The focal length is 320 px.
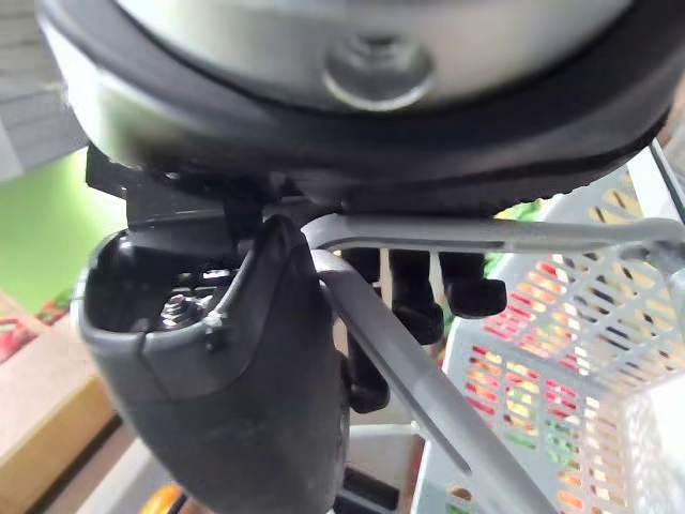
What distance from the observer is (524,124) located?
5.1 centimetres

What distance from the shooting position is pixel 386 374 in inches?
3.36

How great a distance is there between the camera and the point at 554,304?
272 millimetres

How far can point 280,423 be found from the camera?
62 mm

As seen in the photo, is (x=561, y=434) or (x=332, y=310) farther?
(x=561, y=434)

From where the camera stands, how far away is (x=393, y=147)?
0.053 metres

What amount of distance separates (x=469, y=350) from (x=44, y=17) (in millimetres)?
323

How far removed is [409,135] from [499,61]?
15 millimetres

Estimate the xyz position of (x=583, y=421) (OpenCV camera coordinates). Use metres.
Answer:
(0.208, 0.141, 0.285)

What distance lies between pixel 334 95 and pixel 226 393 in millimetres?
49

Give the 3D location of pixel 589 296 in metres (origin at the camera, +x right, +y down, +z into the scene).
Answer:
(0.190, 0.027, 0.256)

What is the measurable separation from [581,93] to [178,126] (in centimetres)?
6.1

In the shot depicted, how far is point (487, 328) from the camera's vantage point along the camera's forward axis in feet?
0.990

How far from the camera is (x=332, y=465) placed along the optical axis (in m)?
0.082

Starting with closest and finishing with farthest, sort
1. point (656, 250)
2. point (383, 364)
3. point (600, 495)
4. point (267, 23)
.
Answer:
point (267, 23) → point (383, 364) → point (656, 250) → point (600, 495)

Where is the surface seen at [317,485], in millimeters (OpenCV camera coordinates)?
(-7, 52, 75)

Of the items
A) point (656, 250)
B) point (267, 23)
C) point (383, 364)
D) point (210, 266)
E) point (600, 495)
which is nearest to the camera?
point (267, 23)

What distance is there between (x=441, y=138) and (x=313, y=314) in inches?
1.77

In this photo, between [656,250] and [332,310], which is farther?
[656,250]

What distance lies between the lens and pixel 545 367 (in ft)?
0.974

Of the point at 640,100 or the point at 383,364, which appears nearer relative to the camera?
the point at 640,100

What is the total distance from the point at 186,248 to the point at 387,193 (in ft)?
0.131

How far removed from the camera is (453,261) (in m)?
0.130
